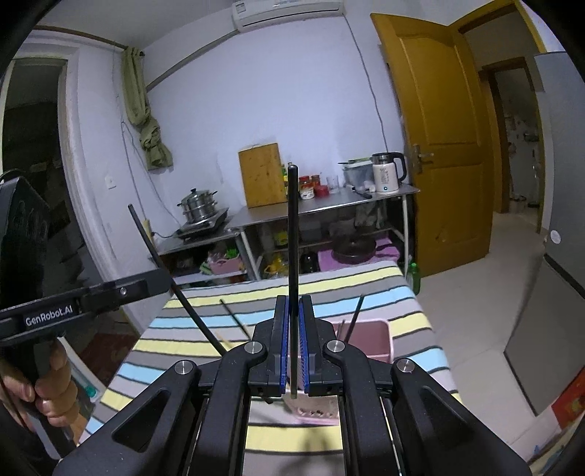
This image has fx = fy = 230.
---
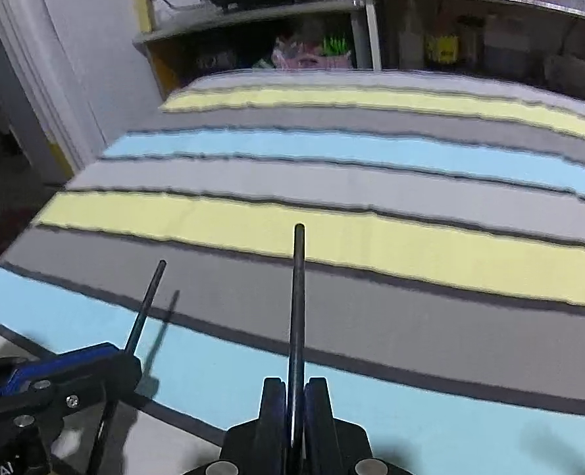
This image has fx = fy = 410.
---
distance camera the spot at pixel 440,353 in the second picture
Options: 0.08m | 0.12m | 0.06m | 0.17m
0.17m
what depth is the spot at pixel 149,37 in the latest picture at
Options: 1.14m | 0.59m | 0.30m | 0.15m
1.14m
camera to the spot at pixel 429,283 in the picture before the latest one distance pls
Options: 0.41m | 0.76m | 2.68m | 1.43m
1.43m
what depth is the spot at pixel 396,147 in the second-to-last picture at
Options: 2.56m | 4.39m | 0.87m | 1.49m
1.49m
